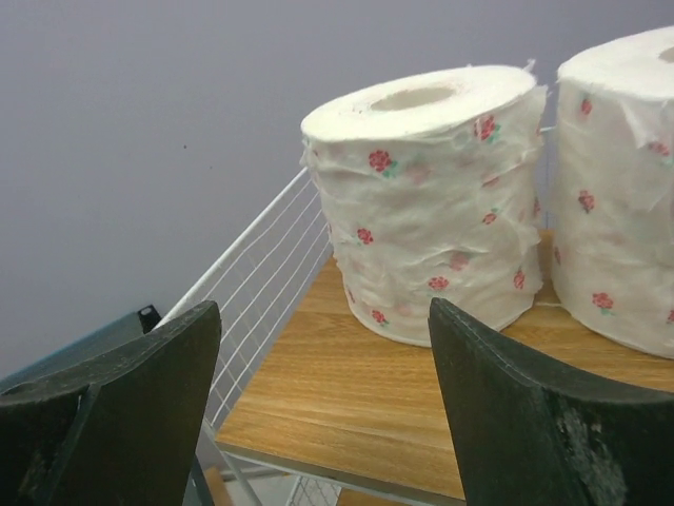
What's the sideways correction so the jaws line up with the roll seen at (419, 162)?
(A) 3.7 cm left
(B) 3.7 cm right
(B) 3.7 cm right
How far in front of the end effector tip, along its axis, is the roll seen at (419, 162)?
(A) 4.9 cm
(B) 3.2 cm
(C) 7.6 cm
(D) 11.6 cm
(A) 4.9 cm
